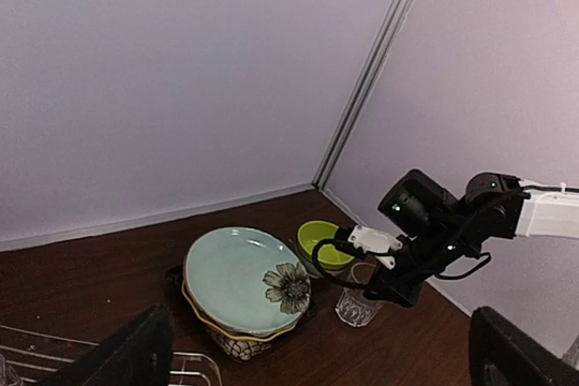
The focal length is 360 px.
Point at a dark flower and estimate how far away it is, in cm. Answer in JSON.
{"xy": [290, 283], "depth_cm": 54.2}
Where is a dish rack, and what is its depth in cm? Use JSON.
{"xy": [34, 354], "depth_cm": 30.3}
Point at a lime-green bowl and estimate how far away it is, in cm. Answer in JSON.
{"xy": [309, 229], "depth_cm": 67.1}
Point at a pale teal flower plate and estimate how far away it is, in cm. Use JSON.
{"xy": [247, 281], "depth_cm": 51.8}
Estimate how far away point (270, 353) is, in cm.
47.2
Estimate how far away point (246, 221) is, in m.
0.73
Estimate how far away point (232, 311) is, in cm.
45.3
